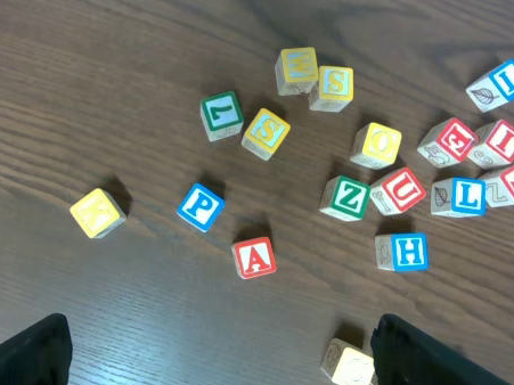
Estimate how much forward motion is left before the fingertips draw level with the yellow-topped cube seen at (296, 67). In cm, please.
27 cm or so.
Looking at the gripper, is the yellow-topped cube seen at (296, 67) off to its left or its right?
Right for the yellow-topped cube seen at (296, 67).
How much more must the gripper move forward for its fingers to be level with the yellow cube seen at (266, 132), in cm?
Something like 24 cm.
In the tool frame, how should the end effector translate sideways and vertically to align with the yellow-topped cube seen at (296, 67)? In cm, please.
It's 7 cm right and 4 cm up.
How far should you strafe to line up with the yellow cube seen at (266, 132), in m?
0.04 m right, roughly.
